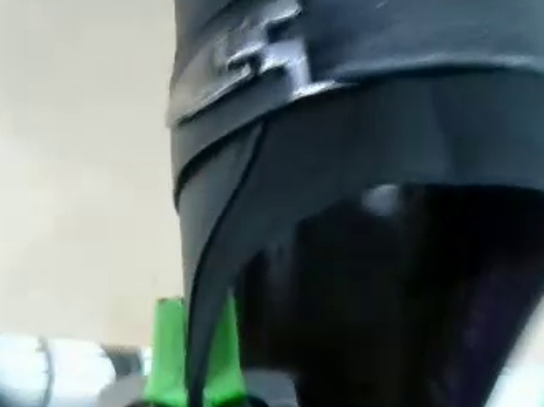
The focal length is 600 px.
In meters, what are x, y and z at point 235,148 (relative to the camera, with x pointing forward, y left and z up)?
(0.103, 0.006, 0.009)

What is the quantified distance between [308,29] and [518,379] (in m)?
0.600

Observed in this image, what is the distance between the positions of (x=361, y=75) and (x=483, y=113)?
20 mm

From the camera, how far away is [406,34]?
0.093 meters

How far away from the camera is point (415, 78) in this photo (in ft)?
0.302

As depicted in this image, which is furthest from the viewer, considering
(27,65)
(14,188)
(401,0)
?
(14,188)

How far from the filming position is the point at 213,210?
107 mm

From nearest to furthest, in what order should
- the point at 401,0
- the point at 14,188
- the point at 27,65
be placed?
the point at 401,0
the point at 27,65
the point at 14,188

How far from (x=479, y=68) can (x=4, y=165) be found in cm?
24.2

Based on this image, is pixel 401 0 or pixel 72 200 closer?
pixel 401 0

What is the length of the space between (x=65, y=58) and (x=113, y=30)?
0.083 feet

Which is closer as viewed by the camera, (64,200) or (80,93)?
(80,93)

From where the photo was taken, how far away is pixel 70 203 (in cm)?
28.5

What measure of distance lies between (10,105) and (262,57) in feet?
0.649

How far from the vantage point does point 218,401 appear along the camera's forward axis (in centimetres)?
11.0

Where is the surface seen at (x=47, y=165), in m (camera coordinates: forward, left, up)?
(0.274, 0.107, 0.019)

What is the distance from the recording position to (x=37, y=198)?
28.2 cm

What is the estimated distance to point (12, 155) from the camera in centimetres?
26.9

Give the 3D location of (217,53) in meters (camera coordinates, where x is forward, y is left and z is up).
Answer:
(0.106, 0.010, 0.027)

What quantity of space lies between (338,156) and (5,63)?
207 mm

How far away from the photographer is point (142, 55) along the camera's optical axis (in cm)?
25.5

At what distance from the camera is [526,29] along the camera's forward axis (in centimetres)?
9.4
